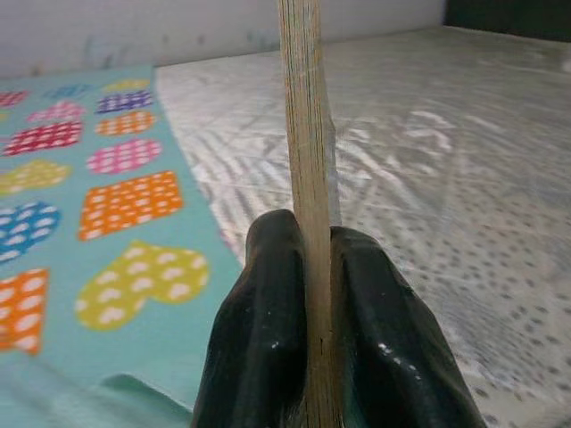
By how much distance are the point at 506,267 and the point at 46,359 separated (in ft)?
1.38

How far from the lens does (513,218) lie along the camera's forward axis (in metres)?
0.42

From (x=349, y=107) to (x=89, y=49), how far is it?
0.92 m

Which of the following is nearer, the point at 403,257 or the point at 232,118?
the point at 403,257

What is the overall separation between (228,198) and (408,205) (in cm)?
23.8

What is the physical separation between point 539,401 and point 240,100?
2.576ft

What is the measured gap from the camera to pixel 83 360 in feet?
0.97

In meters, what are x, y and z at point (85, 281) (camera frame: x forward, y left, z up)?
(0.379, 0.213, -0.072)

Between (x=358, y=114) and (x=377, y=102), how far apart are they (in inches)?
3.43

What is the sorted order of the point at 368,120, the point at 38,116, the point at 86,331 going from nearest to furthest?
the point at 86,331
the point at 368,120
the point at 38,116

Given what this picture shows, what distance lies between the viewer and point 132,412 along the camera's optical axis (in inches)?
9.73

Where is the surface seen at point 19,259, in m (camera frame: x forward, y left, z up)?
(0.419, 0.312, -0.055)

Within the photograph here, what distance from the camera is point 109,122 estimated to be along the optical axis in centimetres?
78.1

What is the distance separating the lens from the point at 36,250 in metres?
0.43

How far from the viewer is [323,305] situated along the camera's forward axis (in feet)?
0.27

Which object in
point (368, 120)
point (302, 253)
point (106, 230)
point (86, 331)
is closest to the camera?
point (302, 253)

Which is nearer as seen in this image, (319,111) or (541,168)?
(319,111)

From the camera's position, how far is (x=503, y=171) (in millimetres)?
507

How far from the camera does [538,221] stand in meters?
0.41

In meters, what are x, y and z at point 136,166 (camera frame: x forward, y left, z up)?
(0.606, 0.256, 0.078)

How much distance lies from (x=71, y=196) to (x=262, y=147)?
0.31m

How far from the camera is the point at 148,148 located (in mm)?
663
